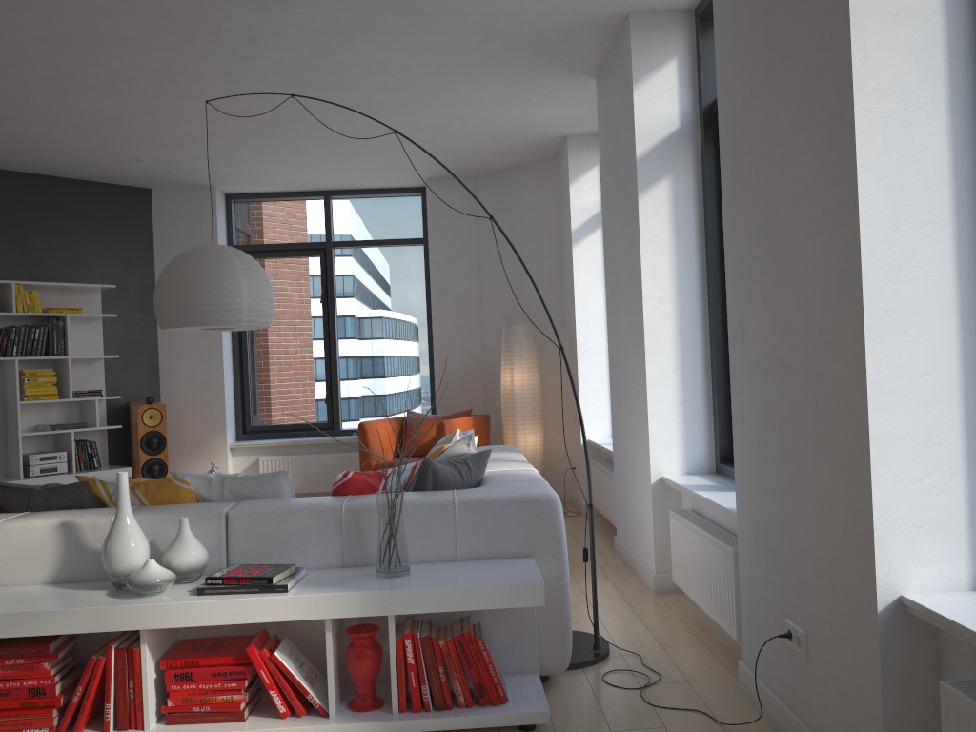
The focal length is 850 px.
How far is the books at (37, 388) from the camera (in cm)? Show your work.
Edge pixels: (21, 386), (57, 388)
True size ≈ 28.8 cm
Size in pixels = √((57 - 21)² + (388 - 386)²) = 36 px
Distance from the camera = focal length × true size / size in pixels = 850 × 28.8 / 36 = 680.0 cm
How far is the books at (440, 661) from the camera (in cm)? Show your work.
Edge pixels: (432, 623), (449, 709)
True size ≈ 29.9 cm
Size in pixels = √((449 - 432)² + (709 - 623)²) = 88 px
Distance from the camera = focal length × true size / size in pixels = 850 × 29.9 / 88 = 288.8 cm
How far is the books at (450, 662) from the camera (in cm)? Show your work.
Edge pixels: (439, 628), (463, 708)
True size ≈ 28.2 cm
Size in pixels = √((463 - 439)² + (708 - 628)²) = 84 px
Distance from the camera = focal length × true size / size in pixels = 850 × 28.2 / 84 = 285.4 cm
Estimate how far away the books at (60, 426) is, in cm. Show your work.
Edge pixels: (34, 428), (87, 425)
True size ≈ 43.6 cm
Size in pixels = √((87 - 34)² + (428 - 425)²) = 53 px
Distance from the camera = focal length × true size / size in pixels = 850 × 43.6 / 53 = 699.2 cm
